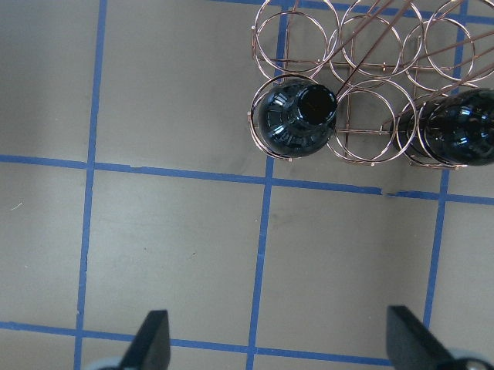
Query: Work out where to send the fingers, relative to themselves, to reach the wine bottle located at (297, 111). Measure in inches.
Result: 0.8 in to the right, then 3.9 in up, then 3.2 in forward
